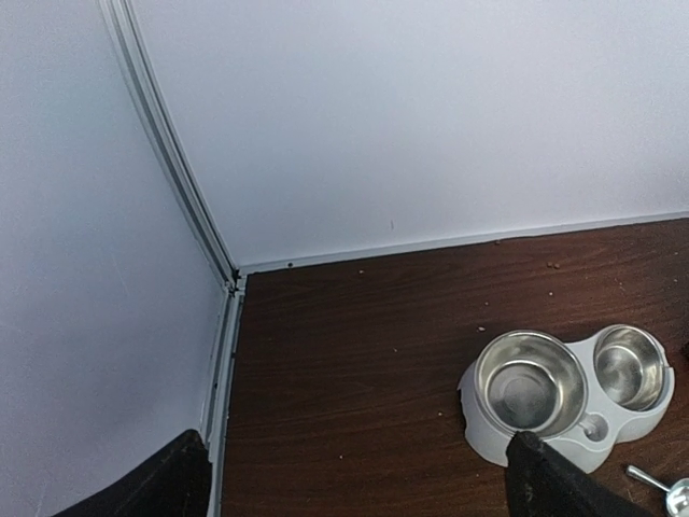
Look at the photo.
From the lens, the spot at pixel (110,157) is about 34.8 cm away.
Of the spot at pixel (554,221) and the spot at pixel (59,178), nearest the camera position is the spot at pixel (59,178).
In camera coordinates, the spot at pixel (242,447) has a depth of 40.6 cm.
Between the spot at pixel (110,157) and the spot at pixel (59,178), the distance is 9.5 cm.
